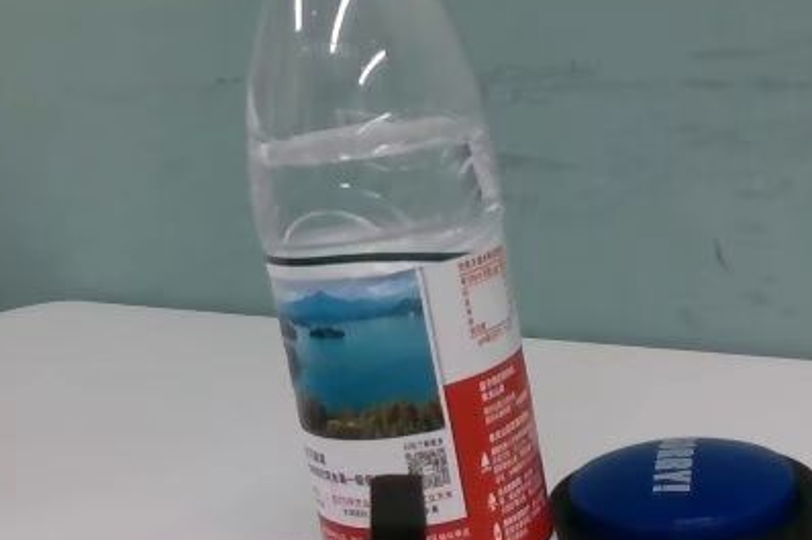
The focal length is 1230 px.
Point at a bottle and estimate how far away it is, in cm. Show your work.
Position in the image: (376, 192)
Edges: (265, 256), (501, 219)
Size in the image = sqrt((501 - 265)**2 + (256 - 219)**2) = 239 px
Physical size ~ 6.0 cm
Distance = focal length * physical size / size in the image = 1230 * 6.0 / 239 = 30.9 cm
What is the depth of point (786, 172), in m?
0.542
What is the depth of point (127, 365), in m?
0.758
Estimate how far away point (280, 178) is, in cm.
30.2
